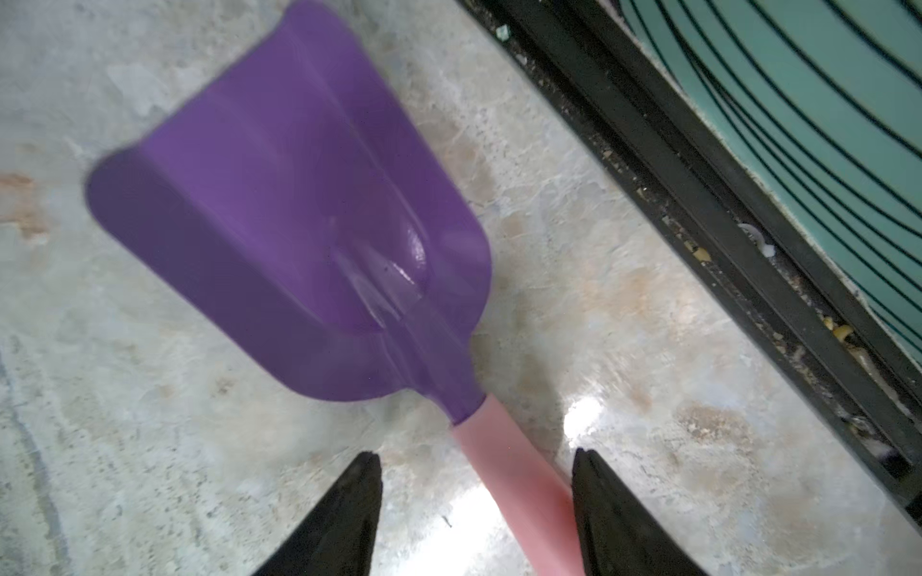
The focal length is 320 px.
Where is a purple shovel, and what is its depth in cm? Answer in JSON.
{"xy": [286, 202], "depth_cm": 9.7}
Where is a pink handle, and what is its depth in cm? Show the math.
Position in the image: (533, 497)
Opposite edges: (499, 507), (556, 473)
Span in the image = √((556 − 499)² + (507 − 473)²) = 66 px
Actual span ≈ 1.9 cm
Distance = focal length × actual span ÷ span in the image = 320 × 1.9 ÷ 66 = 9.2 cm
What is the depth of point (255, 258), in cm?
9.7
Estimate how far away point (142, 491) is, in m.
0.106
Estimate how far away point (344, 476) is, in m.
0.083
